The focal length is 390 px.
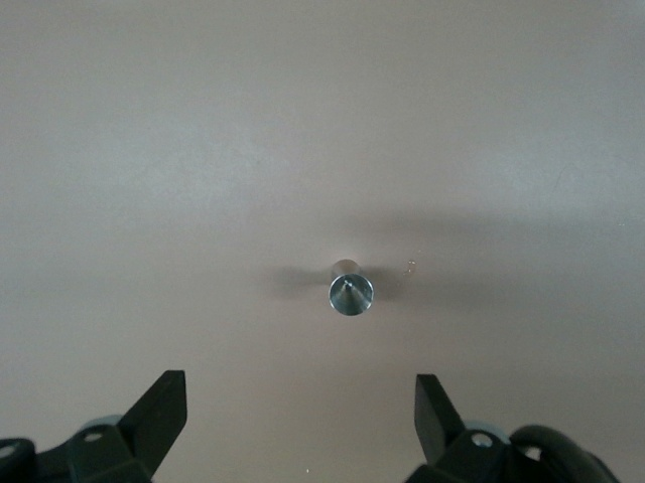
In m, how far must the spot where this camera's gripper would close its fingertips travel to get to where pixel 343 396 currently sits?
0.431

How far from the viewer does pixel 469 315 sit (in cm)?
55.0

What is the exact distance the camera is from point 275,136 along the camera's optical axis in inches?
20.35

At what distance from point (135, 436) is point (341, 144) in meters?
0.453

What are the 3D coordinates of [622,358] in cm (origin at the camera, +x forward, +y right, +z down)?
(56.0, 42.9, 16.3)

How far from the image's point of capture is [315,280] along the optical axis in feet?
1.777

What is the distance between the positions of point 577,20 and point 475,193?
0.253 metres

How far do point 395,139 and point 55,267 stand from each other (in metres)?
0.498

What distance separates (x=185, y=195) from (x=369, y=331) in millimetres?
314

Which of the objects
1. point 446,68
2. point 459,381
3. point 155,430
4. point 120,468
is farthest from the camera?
point 459,381

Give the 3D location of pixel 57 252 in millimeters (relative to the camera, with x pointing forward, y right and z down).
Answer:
(535, -370, 8)

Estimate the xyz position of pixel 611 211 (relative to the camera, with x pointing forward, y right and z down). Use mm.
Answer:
(532, 393, -47)

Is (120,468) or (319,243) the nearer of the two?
(120,468)

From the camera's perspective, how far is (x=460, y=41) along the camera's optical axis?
50.3 cm

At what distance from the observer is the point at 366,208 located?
0.530 m

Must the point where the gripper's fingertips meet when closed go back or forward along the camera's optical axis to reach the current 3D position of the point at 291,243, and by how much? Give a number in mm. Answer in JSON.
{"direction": "forward", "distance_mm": 371}

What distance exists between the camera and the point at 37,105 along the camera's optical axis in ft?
1.673

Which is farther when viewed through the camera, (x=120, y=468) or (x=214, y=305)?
(x=214, y=305)

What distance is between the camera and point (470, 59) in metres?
0.505

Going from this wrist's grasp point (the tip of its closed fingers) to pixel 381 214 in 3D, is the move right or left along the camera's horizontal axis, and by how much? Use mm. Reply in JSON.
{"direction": "right", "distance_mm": 86}

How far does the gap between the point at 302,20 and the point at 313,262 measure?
315mm

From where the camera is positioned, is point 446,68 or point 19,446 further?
point 446,68

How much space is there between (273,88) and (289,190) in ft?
0.442

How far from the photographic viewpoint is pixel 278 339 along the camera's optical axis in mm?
552

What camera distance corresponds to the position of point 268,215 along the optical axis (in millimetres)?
530

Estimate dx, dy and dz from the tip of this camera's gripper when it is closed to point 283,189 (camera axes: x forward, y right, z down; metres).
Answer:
(0.362, -0.046, -0.138)

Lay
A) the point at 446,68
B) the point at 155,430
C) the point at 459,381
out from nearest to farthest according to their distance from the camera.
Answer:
the point at 155,430, the point at 446,68, the point at 459,381
